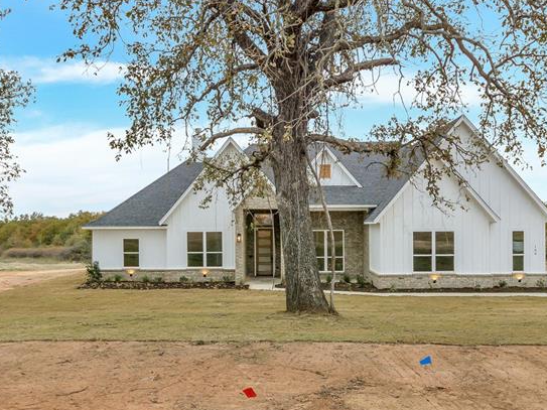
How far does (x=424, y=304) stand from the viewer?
1621cm

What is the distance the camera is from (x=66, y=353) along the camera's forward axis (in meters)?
7.87

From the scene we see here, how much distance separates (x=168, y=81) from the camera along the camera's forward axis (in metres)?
12.5

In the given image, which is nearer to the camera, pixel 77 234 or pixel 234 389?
pixel 234 389

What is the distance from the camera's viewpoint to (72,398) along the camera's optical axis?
5886 millimetres

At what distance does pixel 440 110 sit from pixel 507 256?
36.0ft

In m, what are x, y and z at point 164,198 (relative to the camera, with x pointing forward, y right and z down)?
(25.62, -4.93, -0.24)

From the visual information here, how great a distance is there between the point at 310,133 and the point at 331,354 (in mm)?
5793

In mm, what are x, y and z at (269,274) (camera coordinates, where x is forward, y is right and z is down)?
(26160, -206, 3249)

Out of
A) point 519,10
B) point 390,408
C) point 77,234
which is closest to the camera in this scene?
point 390,408

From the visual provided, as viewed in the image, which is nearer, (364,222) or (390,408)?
(390,408)

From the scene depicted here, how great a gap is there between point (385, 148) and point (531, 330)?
520 cm

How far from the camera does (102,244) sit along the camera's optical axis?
23638 millimetres

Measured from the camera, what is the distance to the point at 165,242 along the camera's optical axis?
2354 cm

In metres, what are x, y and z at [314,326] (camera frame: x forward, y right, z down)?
(10.14, 0.74, 2.21)

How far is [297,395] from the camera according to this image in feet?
20.2

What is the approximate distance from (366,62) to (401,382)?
631 centimetres

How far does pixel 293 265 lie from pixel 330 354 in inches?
180

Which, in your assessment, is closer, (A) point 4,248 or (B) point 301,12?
(B) point 301,12

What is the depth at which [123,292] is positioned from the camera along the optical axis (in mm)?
20298

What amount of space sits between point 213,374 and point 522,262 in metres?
18.5

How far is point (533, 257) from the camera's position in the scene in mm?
22235

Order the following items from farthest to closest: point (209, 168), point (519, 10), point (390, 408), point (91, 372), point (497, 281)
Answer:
1. point (497, 281)
2. point (209, 168)
3. point (519, 10)
4. point (91, 372)
5. point (390, 408)
